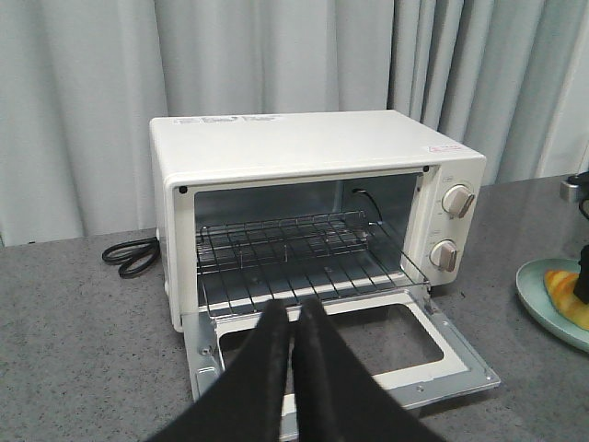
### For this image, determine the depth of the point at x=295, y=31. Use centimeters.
67.7 cm

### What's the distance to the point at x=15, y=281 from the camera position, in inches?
23.2 in

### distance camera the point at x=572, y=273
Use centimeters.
63.1 cm

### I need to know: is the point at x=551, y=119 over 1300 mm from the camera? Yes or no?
no

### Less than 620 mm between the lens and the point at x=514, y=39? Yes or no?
no

